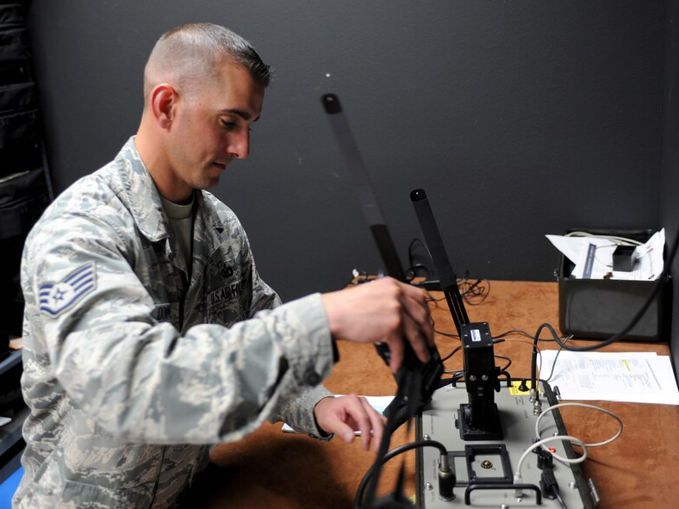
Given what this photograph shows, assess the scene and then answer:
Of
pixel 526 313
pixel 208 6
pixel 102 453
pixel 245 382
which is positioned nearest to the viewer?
pixel 245 382

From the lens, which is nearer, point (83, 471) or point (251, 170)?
point (83, 471)

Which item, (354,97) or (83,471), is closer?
(83,471)

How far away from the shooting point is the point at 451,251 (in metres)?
2.27

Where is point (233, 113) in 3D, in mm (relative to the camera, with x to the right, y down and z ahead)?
(-175, -234, 1155)

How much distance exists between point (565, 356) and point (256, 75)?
99cm

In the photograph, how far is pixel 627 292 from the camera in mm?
1706

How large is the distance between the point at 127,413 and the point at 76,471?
0.44 m

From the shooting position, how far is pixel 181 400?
2.42 ft

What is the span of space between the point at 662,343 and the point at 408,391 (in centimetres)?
115

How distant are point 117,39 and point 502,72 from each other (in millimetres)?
1294

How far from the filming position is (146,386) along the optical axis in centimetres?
74

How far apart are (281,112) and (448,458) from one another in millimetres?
1479

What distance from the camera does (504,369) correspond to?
1.54 metres

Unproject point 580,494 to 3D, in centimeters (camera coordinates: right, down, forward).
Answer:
(35, 35, 102)

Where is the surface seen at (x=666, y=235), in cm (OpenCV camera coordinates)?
(85, -5, 182)

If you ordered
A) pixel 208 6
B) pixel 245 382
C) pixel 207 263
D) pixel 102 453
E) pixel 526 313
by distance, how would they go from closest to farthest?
pixel 245 382, pixel 102 453, pixel 207 263, pixel 526 313, pixel 208 6

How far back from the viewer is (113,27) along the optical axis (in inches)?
93.5

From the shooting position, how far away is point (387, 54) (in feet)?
7.06

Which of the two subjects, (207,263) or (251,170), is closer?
(207,263)

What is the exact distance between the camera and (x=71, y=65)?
248 centimetres

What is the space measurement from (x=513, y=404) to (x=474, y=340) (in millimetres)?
190

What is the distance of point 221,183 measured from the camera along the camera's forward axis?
7.98 feet
